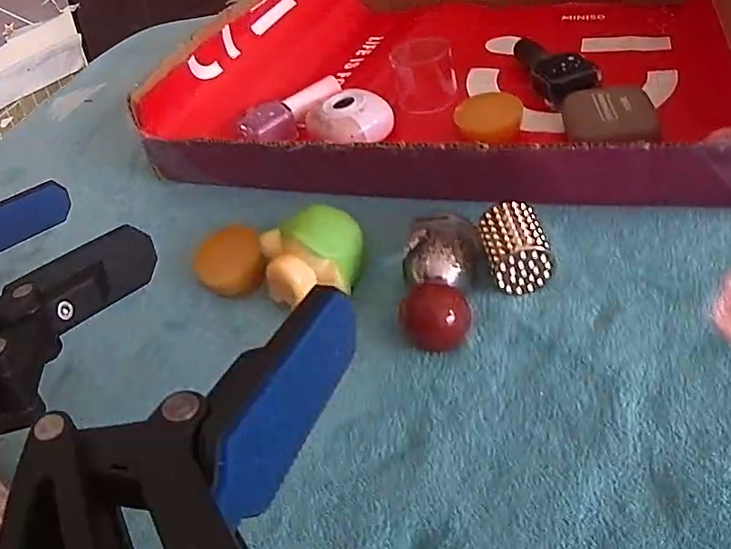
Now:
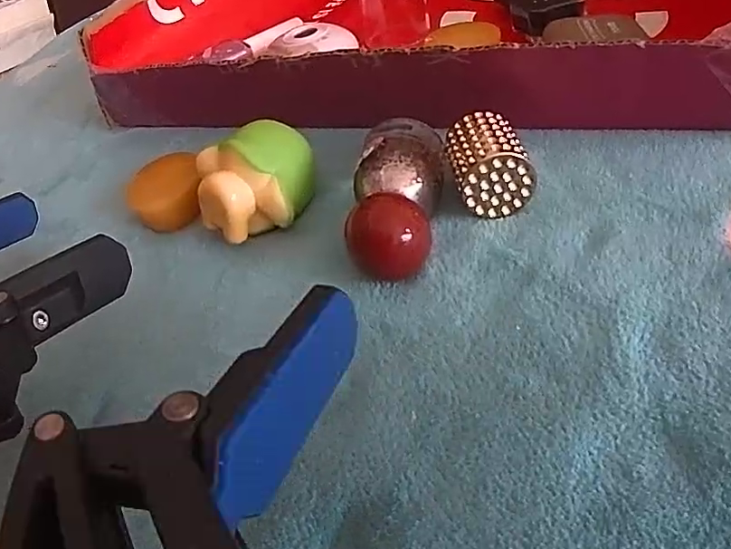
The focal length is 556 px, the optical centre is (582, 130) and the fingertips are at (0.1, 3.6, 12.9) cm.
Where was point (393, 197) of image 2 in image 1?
[438, 286]
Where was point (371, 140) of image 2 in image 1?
[415, 231]
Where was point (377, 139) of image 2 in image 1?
[421, 231]
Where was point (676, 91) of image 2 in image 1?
[678, 180]
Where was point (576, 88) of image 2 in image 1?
[591, 178]
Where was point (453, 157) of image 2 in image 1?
[485, 244]
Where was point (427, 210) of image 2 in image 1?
[466, 291]
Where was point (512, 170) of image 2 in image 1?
[536, 259]
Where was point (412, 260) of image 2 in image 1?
[456, 336]
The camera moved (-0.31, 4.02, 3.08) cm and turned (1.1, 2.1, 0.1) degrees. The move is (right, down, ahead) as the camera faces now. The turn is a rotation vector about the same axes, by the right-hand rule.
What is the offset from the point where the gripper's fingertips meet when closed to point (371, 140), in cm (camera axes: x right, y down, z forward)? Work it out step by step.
In image 1: (415, 231)
Lens distortion: small
Corrected for the turn = (415, 231) rotated by (-1.1, -2.1, -0.1) degrees = (392, 244)
Parallax in y = 244 - 140 = 104 px
Pixels from centre = 244 - 130 = 114 px
Depth = (focal length · move down - pixels from centre · move ahead) / parallax = (556 · 4.02 - 114 · 3.08) / 104 = (2235.12 - 351.12) / 104 = 1884 / 104 = 18.1 cm
Right of the camera ≈ -7.3 cm
Down from the camera ≈ 0.3 cm
Offset = (right, down, depth) - fingertips = (-7.3, 0.3, 18.1) - (0.1, 3.6, 12.9) = (-7.4, -3.3, 5.2) cm
Between the fingers? no
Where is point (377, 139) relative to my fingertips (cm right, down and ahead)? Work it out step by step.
In image 1: (421, 231)
Lens distortion: small
Corrected for the turn = (421, 231) rotated by (-1.1, -2.1, -0.1) degrees = (398, 244)
Parallax in y = 244 - 139 = 105 px
Pixels from centre = 244 - 130 = 114 px
Depth = (focal length · move down - pixels from centre · move ahead) / parallax = (556 · 4.02 - 114 · 3.08) / 105 = (2235.12 - 351.12) / 105 = 1884 / 105 = 17.9 cm
Right of the camera ≈ -7.0 cm
Down from the camera ≈ 0.3 cm
Offset = (right, down, depth) - fingertips = (-7.0, 0.3, 17.9) - (0.1, 3.6, 12.9) = (-7.1, -3.3, 5.0) cm
Between the fingers? no
